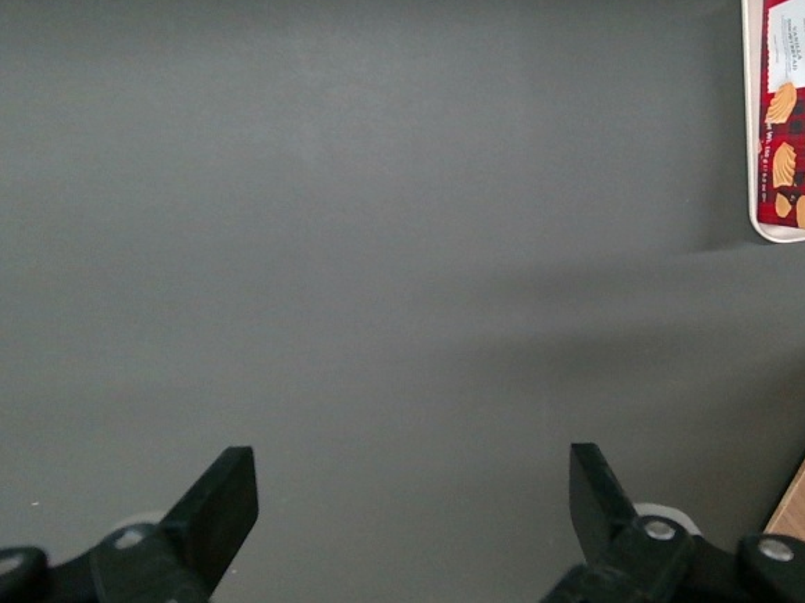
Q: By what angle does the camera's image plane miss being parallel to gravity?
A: 73°.
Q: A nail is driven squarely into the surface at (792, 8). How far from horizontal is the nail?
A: 4°.
